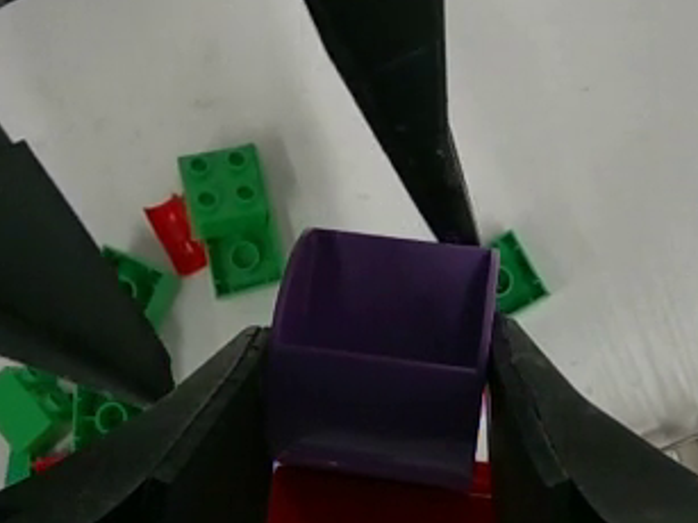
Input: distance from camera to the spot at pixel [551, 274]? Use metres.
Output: 0.382
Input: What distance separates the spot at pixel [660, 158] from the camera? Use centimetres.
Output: 38.1
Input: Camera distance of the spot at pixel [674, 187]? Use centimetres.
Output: 37.8
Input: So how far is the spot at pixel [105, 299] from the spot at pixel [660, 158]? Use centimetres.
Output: 28.0
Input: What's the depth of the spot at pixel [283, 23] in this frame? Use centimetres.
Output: 41.7
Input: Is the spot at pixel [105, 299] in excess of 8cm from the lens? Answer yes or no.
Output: Yes.
